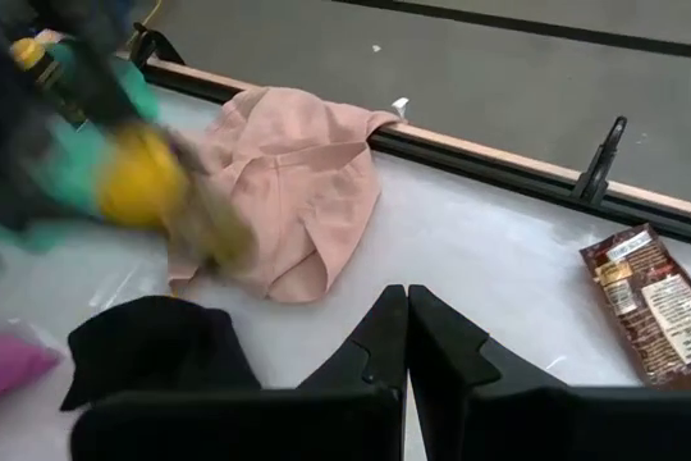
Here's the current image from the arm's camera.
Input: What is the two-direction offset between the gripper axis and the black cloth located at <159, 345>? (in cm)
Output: left by 18.6, down by 15.3
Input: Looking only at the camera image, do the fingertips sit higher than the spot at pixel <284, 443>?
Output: yes
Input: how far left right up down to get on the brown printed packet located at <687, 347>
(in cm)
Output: right by 23.3, down by 13.8
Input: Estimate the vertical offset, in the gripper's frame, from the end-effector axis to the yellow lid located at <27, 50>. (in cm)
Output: up by 6.9
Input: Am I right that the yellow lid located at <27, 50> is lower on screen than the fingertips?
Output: no
